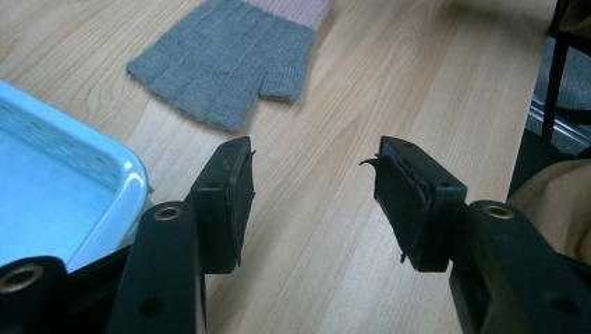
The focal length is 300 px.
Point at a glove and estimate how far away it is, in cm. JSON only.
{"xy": [229, 59], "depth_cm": 21.9}
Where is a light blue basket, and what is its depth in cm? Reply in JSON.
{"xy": [74, 185], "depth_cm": 17.7}
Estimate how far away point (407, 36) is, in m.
0.263
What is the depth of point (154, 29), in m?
0.230
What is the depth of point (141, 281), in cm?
5.6
